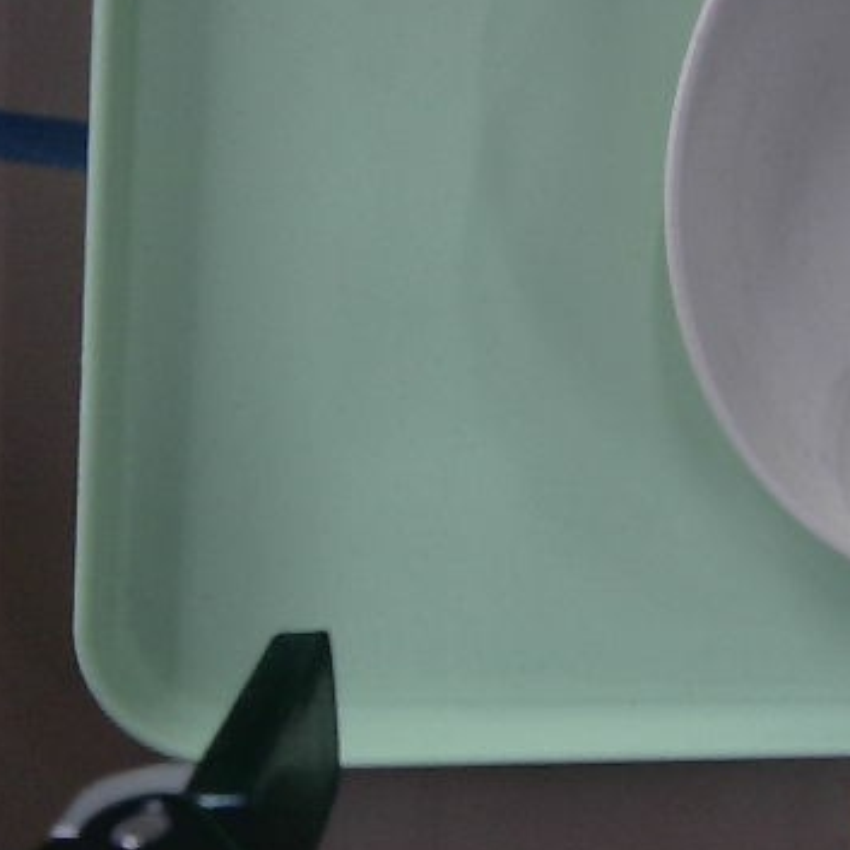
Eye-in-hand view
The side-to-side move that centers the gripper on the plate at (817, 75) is 39 millimetres to the right.
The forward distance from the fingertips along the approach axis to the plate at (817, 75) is 116 millimetres.
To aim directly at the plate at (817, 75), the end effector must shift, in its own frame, up.
